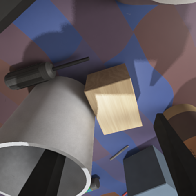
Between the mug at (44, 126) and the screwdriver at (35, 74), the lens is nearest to the mug.
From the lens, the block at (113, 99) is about 12.8 centimeters away.
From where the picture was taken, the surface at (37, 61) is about 15.0 centimeters away.
